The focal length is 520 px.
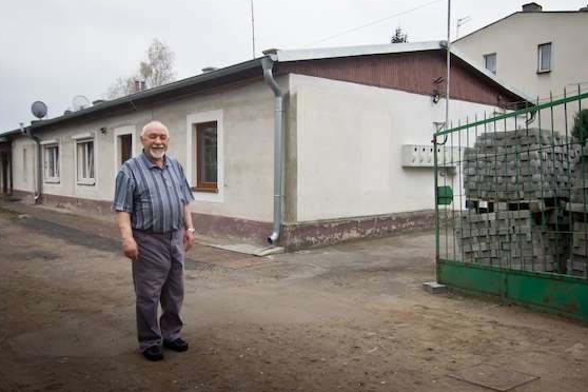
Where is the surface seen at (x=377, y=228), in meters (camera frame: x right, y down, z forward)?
(1.61, 0.62, 10.06)

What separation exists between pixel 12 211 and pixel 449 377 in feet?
53.9

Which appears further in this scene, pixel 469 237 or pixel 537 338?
pixel 469 237

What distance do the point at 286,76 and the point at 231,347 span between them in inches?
220

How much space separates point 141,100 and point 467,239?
30.2ft

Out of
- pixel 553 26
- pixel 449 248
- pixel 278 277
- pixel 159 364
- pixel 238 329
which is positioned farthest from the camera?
pixel 553 26

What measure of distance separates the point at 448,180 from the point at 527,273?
23.1 ft

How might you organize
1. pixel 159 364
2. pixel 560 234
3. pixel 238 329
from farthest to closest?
pixel 560 234
pixel 238 329
pixel 159 364

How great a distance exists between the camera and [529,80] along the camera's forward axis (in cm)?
2362

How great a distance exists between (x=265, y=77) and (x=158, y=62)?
2883cm

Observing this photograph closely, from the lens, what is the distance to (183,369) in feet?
11.3

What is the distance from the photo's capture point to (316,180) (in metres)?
8.93

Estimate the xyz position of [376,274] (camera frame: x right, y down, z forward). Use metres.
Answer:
(1.08, 1.03, 6.86)

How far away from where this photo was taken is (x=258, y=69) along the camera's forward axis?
8702 millimetres

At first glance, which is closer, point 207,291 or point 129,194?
point 129,194

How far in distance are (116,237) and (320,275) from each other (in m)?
5.33

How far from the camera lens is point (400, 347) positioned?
13.0 feet

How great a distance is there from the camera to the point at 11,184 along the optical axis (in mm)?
23273

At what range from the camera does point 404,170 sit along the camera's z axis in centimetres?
1075

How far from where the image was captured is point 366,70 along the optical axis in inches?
388

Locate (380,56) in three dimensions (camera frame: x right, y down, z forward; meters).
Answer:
(1.69, -2.71, 10.19)

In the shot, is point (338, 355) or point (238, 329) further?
point (238, 329)

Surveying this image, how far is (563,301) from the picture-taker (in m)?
4.55
